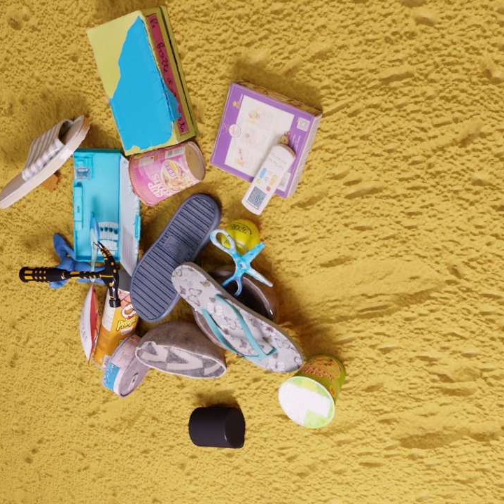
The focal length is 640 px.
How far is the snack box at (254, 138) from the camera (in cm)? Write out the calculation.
Edge pixels: (220, 121), (308, 154)
Actual size ≈ 14.9 cm
Apparent size = √((308 - 220)² + (154 - 121)²) = 94 px
Distance from the camera = focal length · actual size / apparent size = 640 · 14.9 / 94 = 101.4 cm
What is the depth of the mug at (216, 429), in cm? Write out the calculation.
Edge pixels: (188, 426), (245, 426)
Actual size ≈ 11.5 cm
Apparent size = 245 - 188 = 57 px
Distance from the camera = focal length · actual size / apparent size = 640 · 11.5 / 57 = 129.1 cm
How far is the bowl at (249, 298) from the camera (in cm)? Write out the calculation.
Edge pixels: (196, 323), (274, 290)
Actual size ≈ 15.2 cm
Apparent size = √((274 - 196)² + (323 - 290)²) = 85 px
Distance from the camera = focal length · actual size / apparent size = 640 · 15.2 / 85 = 114.4 cm
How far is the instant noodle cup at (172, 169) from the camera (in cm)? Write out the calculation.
Edge pixels: (131, 184), (205, 162)
Actual size ≈ 13.4 cm
Apparent size = √((205 - 131)² + (184 - 162)²) = 77 px
Distance from the camera = focal length · actual size / apparent size = 640 · 13.4 / 77 = 111.4 cm
